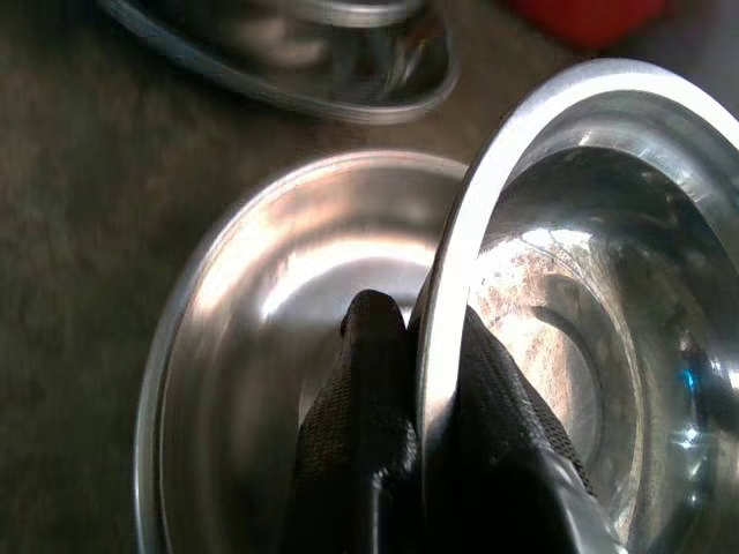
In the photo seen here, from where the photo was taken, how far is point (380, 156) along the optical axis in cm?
15.6

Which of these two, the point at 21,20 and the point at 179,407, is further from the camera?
the point at 21,20

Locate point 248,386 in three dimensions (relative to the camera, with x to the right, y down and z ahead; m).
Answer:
(-0.034, 0.032, 0.130)

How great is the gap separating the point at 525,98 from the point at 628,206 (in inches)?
2.93

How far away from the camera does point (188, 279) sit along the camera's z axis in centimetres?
12.3

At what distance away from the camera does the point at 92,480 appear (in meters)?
0.103

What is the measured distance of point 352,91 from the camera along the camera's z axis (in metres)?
0.184

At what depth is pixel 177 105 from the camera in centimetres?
16.4

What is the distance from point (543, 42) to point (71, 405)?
1.294ft

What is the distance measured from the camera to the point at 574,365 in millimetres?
139

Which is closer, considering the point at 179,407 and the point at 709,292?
the point at 179,407

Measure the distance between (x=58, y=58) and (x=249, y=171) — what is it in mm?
68

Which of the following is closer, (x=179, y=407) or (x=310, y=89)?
(x=179, y=407)

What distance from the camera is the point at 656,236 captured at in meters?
0.141

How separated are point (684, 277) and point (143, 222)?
16.4 centimetres

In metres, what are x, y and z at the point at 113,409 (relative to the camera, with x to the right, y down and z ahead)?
(-0.061, 0.033, 0.111)

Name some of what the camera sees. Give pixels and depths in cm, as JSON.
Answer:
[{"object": "tilted bowl", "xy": [577, 300], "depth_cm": 14.2}, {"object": "plate", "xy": [255, 347], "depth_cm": 13.5}]

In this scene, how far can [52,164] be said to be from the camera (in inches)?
5.28
